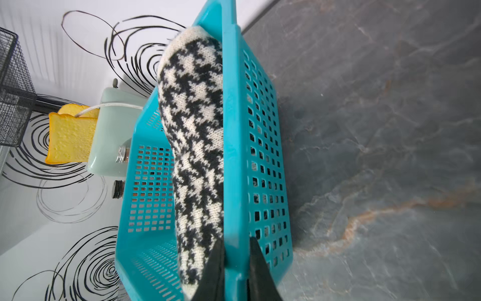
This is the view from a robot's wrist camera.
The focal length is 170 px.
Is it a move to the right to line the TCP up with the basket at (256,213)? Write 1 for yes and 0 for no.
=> 1
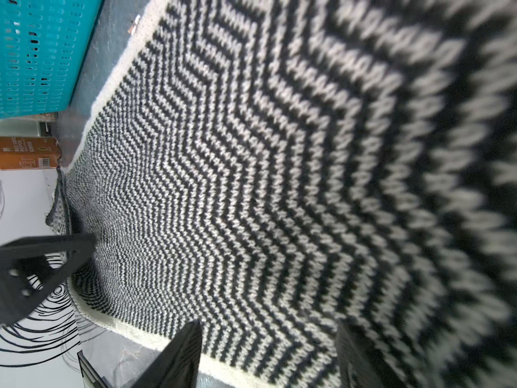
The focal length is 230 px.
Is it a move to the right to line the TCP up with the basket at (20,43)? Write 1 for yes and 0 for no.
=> 0
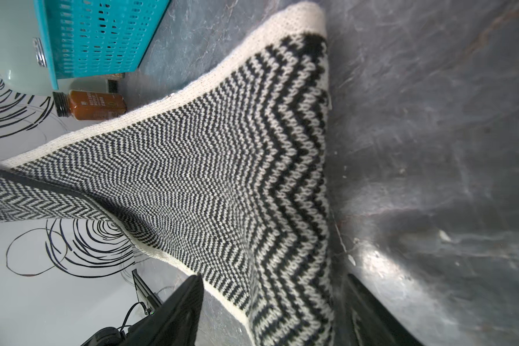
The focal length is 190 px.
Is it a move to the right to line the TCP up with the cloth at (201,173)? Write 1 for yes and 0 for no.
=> 0
